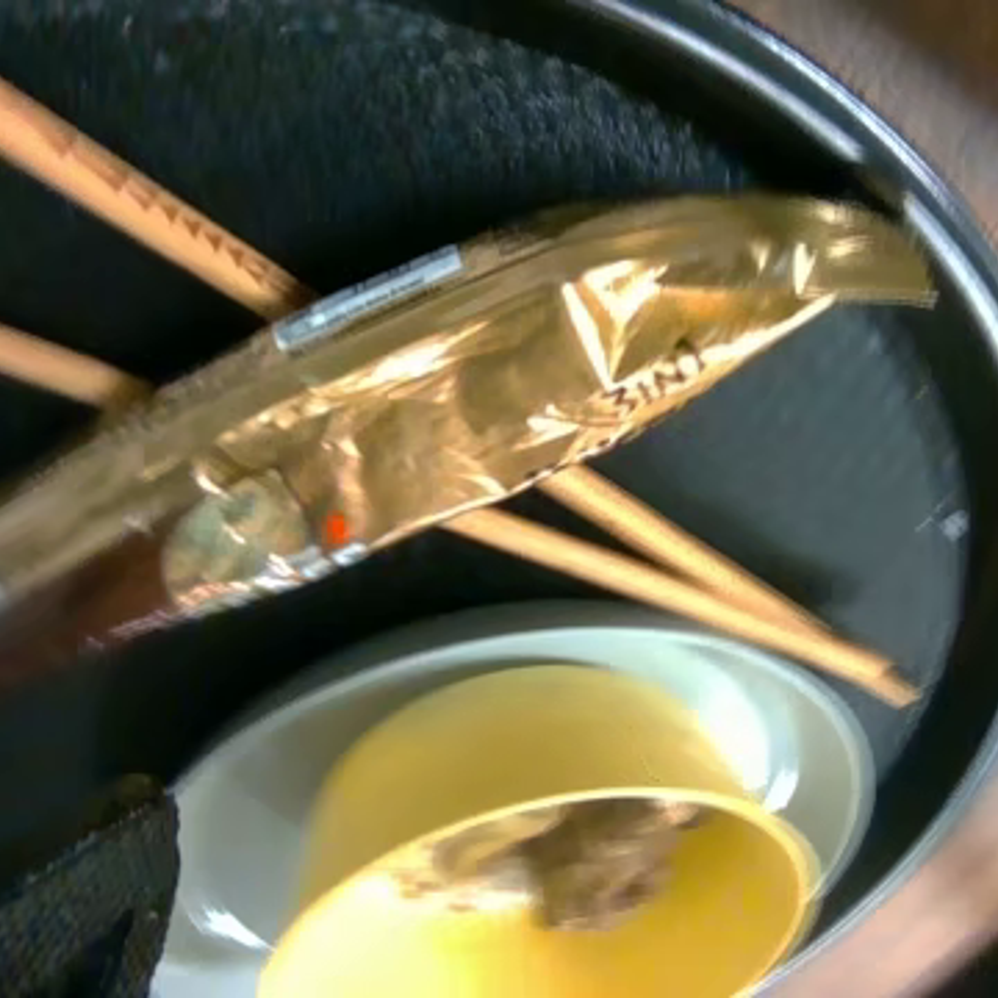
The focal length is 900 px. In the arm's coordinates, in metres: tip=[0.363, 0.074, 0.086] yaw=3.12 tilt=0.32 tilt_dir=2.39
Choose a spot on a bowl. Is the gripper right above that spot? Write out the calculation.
Bowl: pixel (539, 736)
Going straight down, the gripper lands at: (508, 482)
Gap right in the picture ≈ 0.001 m
Gap up in the picture ≈ -0.057 m
Picture right, in the arm's axes = (cos(yaw), sin(yaw)) = (cos(3.12), sin(3.12)) = (-1.000, 0.022)
Picture up, in the arm's axes = (-sin(yaw), cos(yaw)) = (-0.022, -1.000)
Move = gap right * picture right + gap up * picture up = 0.001 * (-1.000, 0.022) + (-0.057) * (-0.022, -1.000) = (0.000, 0.057) m
Goal = tip + move = (0.363, 0.074) + (0.000, 0.057) = (0.363, 0.131) m
Distance to move = sqrt(0.000^2 + 0.057^2) = 0.057 m
Lined up (within 0.02 m)? 0.057 >= 0.02, so no
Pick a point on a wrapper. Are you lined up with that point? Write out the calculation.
Wrapper: pixel (453, 378)
Going straight down, the gripper lands at: (508, 482)
Gap right in the picture ≈ -0.006 m
Gap up in the picture ≈ 0.019 m
Picture right, in the arm's axes = (cos(yaw), sin(yaw)) = (cos(3.12), sin(3.12)) = (-1.000, 0.022)
Picture up, in the arm's axes = (-sin(yaw), cos(yaw)) = (-0.022, -1.000)
Move = gap right * picture right + gap up * picture up = -0.006 * (-1.000, 0.022) + 0.019 * (-0.022, -1.000) = (0.006, -0.019) m
Goal = tip + move = (0.363, 0.074) + (0.006, -0.019) = (0.369, 0.055) m
Distance to move = sqrt(0.006^2 + (-0.019)^2) = 0.01992 m
Lined up (within 0.02 m)? 0.01992 < 0.02, so yes
